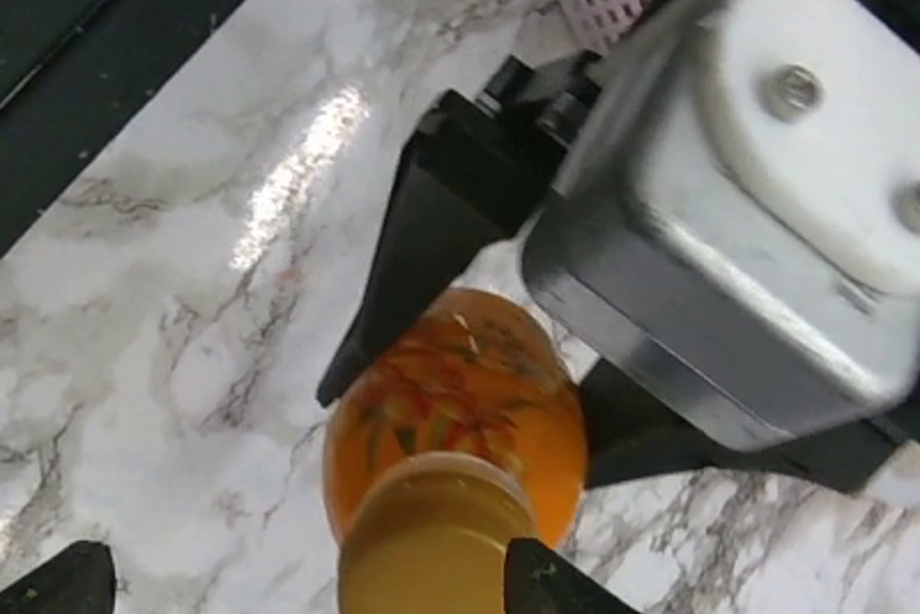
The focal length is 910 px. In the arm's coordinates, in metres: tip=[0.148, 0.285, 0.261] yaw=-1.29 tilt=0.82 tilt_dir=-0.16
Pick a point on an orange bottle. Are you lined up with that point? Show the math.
Orange bottle: pixel (456, 444)
Spot straight below the gripper: (76, 414)
Gap right in the picture ≈ 0.045 m
Gap up in the picture ≈ 0.013 m, after correcting for the viewing angle (in raw pixels, the point is below the landing spot)
Picture right, in the arm's axes = (cos(yaw), sin(yaw)) = (cos(-1.29), sin(-1.29)) = (0.277, -0.961)
Picture up, in the arm's axes = (-sin(yaw), cos(yaw)) = (0.961, 0.277)
Move = gap right · picture right + gap up · picture up = 0.045 · (0.277, -0.961) + 0.013 · (0.961, 0.277) = (0.025, -0.040) m
Target = tip + move = (0.148, 0.285) + (0.025, -0.040) = (0.173, 0.245) m
Length of the move = √(0.025² + (-0.040)²) = 0.047 m
Lined up (within 0.02 m)? 0.047 ≥ 0.02, so no
